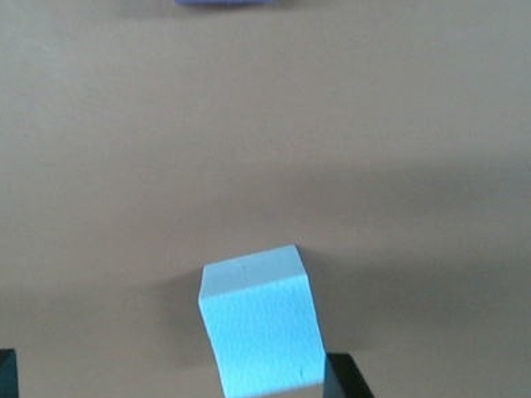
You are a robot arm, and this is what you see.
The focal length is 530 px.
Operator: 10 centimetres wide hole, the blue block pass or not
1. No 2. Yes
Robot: 2
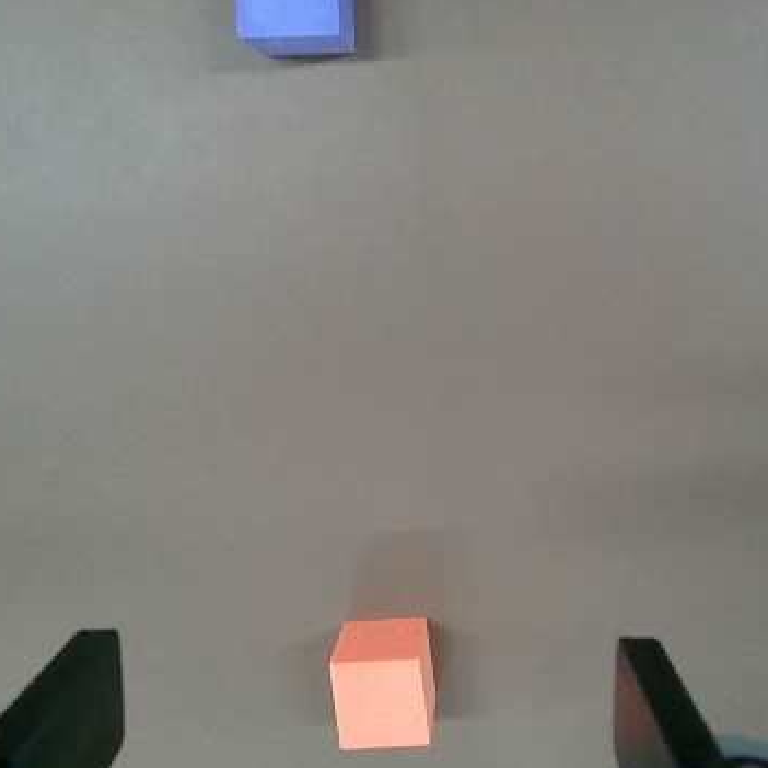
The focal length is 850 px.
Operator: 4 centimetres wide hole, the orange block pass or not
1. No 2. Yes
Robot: 1
